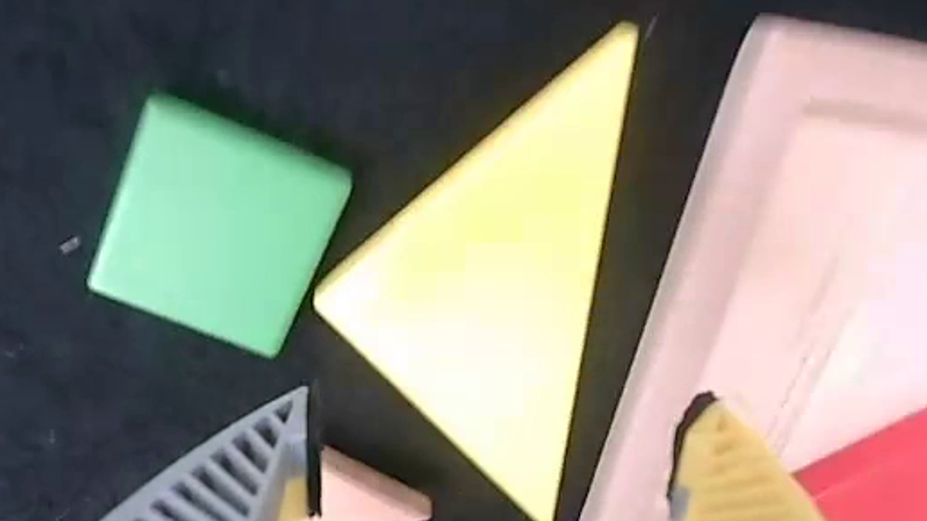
More than 0.6 inches wide: is that true of the green square?
yes
How much distance separates the camera from the small pale wooden triangle near (361, 502)? Use inches.
6.4 inches
Estimate how far the large yellow triangle near (496, 327) lies from the green square near (218, 223) in the physical scene. Use inches.
2.1 inches
Tell me the distance from the camera to the large yellow triangle near (496, 327). Use inches.
5.9 inches
